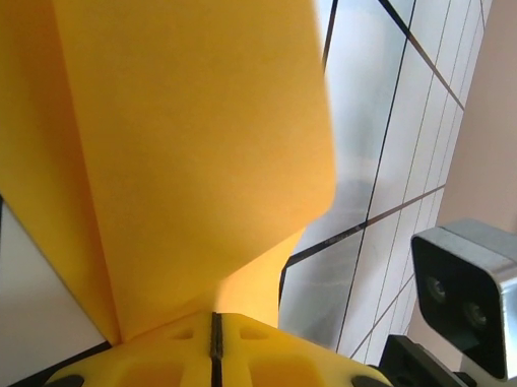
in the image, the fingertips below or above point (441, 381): Above
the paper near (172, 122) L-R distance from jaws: Left by 0.8 centimeters
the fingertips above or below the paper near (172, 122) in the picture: Below
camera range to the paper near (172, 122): 6.8 centimeters
